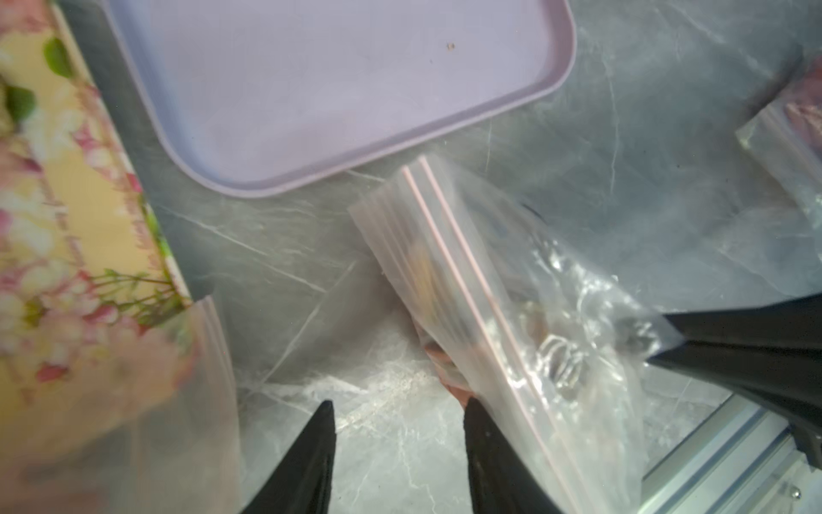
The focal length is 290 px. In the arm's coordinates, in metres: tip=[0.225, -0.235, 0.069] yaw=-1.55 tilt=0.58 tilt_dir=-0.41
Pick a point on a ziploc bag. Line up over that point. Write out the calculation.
Ziploc bag: at (126, 445)
Spot straight below the gripper: (374, 363)
Gap right in the picture ~ -0.103 m
Gap up in the picture ~ -0.023 m
Picture right, in the arm's axes = (cos(yaw), sin(yaw)) = (cos(-1.55), sin(-1.55)) = (0.021, -1.000)
Picture up, in the arm's axes = (-sin(yaw), cos(yaw)) = (1.000, 0.021)
Move = gap right * picture right + gap up * picture up = -0.103 * (0.021, -1.000) + (-0.023) * (1.000, 0.021) = (-0.025, 0.103) m
New position = tip + move = (0.225, -0.235) + (-0.025, 0.103) = (0.200, -0.132) m
Length of the move = sqrt((-0.025)**2 + 0.103**2) = 0.106 m
Lined up already (within 0.02 m)? 0.106 >= 0.02, so no
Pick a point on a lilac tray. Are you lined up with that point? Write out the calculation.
Lilac tray: at (287, 90)
Spot straight below the gripper: (374, 363)
Gap right in the picture ~ -0.042 m
Gap up in the picture ~ 0.125 m
Picture right, in the arm's axes = (cos(yaw), sin(yaw)) = (cos(-1.55), sin(-1.55)) = (0.021, -1.000)
Picture up, in the arm's axes = (-sin(yaw), cos(yaw)) = (1.000, 0.021)
Move = gap right * picture right + gap up * picture up = -0.042 * (0.021, -1.000) + 0.125 * (1.000, 0.021) = (0.124, 0.045) m
New position = tip + move = (0.225, -0.235) + (0.124, 0.045) = (0.349, -0.190) m
Length of the move = sqrt(0.124**2 + 0.045**2) = 0.132 m
Lined up (within 0.02 m)? 0.132 >= 0.02, so no
